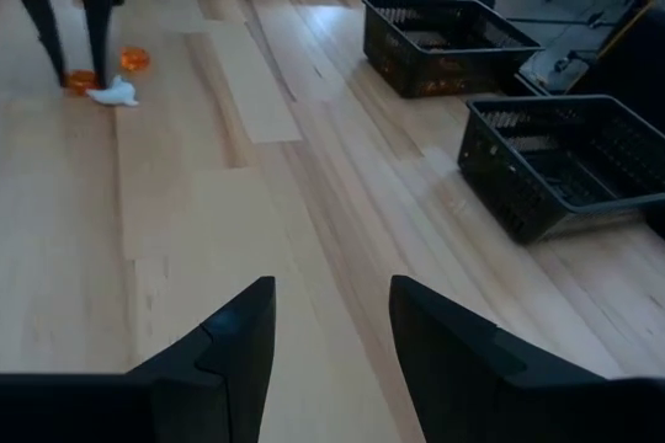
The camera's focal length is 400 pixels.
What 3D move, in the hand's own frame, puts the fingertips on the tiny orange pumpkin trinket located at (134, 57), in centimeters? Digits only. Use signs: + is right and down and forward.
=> -14.6, -6.9, 26.8
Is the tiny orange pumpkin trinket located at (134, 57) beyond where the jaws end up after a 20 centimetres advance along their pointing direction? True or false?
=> True.
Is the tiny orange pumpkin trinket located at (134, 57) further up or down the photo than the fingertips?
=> Up.
